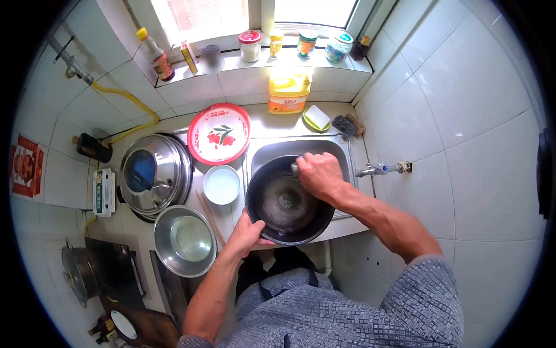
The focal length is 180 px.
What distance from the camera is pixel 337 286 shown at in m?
1.22

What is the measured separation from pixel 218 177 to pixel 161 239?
1.075 ft

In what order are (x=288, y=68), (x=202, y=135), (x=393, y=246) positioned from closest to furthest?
(x=393, y=246), (x=288, y=68), (x=202, y=135)

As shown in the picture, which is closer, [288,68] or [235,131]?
[288,68]

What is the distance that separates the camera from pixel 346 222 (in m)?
0.68

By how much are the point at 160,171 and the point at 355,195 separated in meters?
0.62

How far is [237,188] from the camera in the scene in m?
0.62

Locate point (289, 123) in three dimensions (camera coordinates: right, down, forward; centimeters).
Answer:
(3.6, -21.7, 73.5)

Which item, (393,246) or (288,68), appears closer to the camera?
(393,246)

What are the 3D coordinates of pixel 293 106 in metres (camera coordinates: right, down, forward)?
(0.051, -0.271, 0.672)

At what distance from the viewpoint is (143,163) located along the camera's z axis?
0.51 m

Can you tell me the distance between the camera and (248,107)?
28.31 inches

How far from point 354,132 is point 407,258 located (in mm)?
583

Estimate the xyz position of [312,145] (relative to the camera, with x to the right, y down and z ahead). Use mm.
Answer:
(132, -122, 735)

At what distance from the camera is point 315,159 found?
1.309 feet

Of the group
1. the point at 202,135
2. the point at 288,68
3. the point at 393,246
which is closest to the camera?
the point at 393,246

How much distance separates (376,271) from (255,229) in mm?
705

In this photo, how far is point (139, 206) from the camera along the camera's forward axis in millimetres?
559

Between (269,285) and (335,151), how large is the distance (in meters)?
0.58

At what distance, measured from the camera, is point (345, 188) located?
0.36 metres

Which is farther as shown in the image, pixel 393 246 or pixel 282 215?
pixel 282 215

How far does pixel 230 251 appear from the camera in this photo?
0.35 meters

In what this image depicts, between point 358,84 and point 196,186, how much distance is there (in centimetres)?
78.8
